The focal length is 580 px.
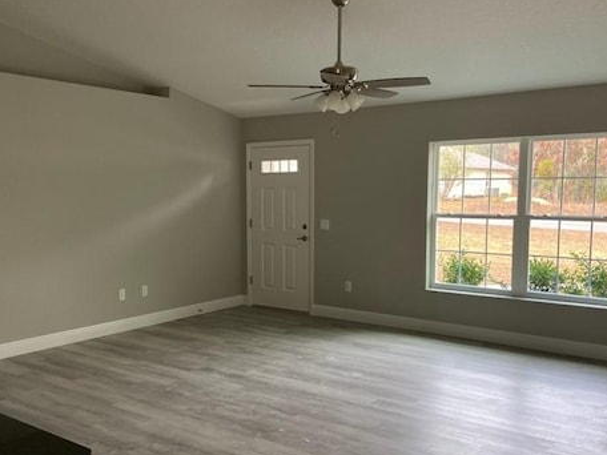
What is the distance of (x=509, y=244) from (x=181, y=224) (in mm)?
3668

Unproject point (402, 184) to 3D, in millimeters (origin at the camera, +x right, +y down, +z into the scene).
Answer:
(1083, -472, 6463)

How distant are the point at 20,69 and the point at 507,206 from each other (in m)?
4.94

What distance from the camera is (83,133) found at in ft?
19.0

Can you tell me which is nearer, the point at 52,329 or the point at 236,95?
the point at 52,329

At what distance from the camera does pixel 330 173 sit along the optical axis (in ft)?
23.0

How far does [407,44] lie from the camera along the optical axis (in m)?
4.88

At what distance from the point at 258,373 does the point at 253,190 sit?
3.35 meters

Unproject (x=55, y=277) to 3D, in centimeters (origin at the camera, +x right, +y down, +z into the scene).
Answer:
(-243, 49, 556)

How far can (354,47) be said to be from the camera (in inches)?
198

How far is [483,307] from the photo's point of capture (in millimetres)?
6007

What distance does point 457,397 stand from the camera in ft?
14.2

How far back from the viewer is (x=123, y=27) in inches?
204

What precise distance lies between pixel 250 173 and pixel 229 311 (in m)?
1.85

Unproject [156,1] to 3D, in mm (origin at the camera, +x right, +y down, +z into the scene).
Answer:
(-1165, -1778, 4600)

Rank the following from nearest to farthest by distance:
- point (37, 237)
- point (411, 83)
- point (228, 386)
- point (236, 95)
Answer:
1. point (411, 83)
2. point (228, 386)
3. point (37, 237)
4. point (236, 95)

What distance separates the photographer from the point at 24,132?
5259mm

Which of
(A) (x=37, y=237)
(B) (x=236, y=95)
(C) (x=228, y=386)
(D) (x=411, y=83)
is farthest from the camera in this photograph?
(B) (x=236, y=95)

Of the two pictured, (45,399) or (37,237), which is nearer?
(45,399)

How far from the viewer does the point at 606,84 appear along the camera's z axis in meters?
5.31

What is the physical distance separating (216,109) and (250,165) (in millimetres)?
864

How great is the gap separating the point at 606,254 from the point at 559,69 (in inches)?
68.8

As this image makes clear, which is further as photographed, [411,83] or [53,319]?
[53,319]
